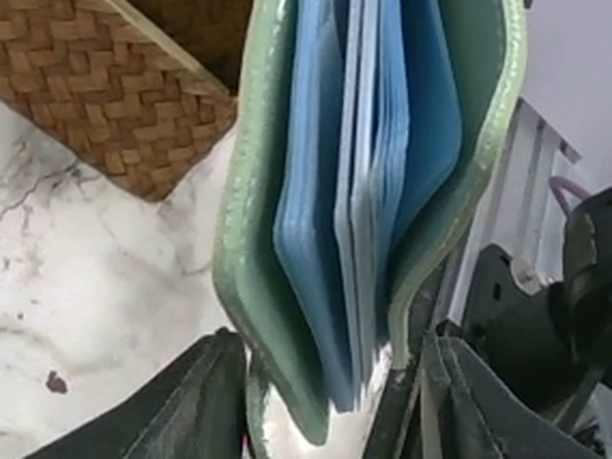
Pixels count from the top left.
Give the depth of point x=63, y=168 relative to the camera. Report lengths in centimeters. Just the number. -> 38.7
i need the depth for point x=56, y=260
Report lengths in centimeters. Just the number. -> 35.9
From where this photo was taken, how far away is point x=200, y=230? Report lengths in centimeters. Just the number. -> 42.0
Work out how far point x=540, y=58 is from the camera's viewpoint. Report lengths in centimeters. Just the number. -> 70.3
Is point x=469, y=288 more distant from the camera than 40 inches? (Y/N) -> N
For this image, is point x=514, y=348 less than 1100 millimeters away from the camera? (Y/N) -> Y
